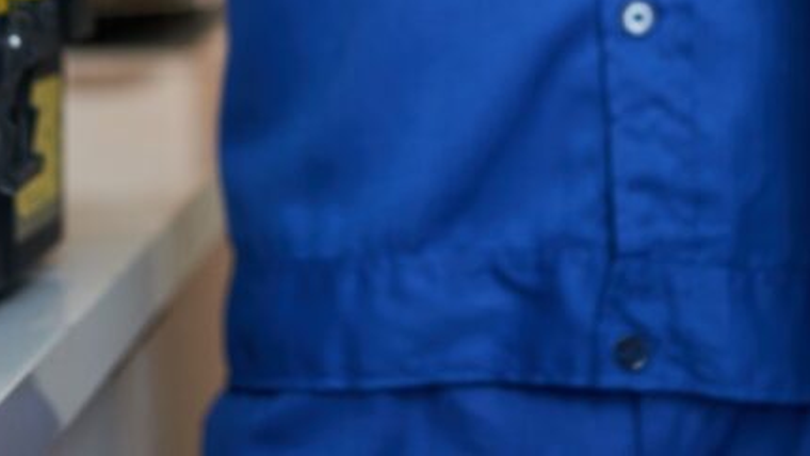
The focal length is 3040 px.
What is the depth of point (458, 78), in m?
1.466
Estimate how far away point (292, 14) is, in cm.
150.5
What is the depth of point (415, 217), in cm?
146.9
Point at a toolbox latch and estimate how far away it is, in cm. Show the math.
Pixel: (16, 95)
Edge pixels: (8, 196), (21, 8)
Size in pixels = √((21 − 8)² + (196 − 8)²) = 188 px
Actual size ≈ 8.8 cm
Depth = focal length × actual size / size in pixels = 3040 × 8.8 / 188 = 142.3 cm
